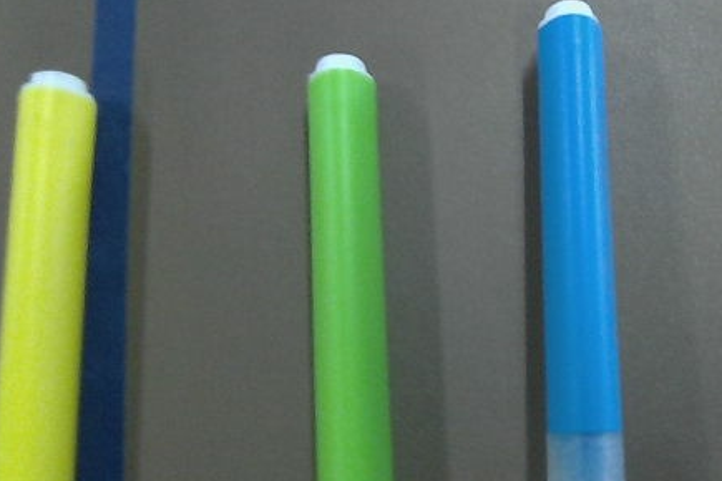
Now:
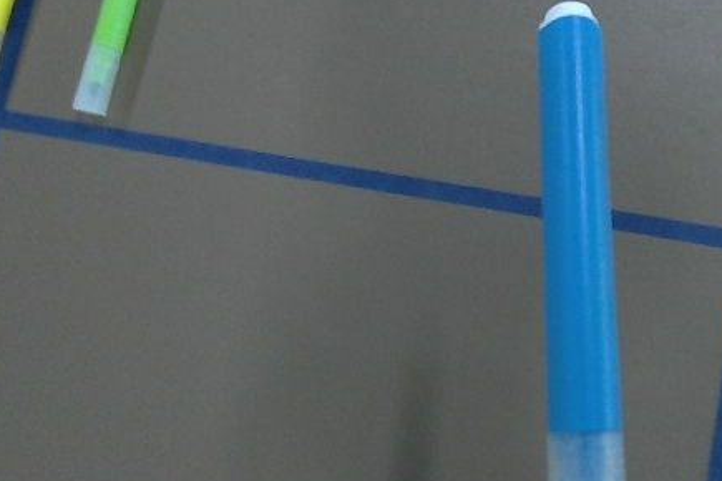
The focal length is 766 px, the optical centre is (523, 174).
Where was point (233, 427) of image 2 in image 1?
out of view
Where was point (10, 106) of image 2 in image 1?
out of view
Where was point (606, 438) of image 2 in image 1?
moved
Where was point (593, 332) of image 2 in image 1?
moved
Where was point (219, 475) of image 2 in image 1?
out of view
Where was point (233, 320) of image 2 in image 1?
out of view
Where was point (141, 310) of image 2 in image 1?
out of view
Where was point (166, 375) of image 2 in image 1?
out of view
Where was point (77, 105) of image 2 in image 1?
out of view
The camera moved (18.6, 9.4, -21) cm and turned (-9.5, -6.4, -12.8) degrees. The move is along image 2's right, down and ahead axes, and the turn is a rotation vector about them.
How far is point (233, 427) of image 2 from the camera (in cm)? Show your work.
In image 1: out of view, so can't triangulate
Depth ≈ 36.9 cm
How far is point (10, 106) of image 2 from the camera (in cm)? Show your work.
In image 1: out of view, so can't triangulate
Depth ≈ 39.6 cm
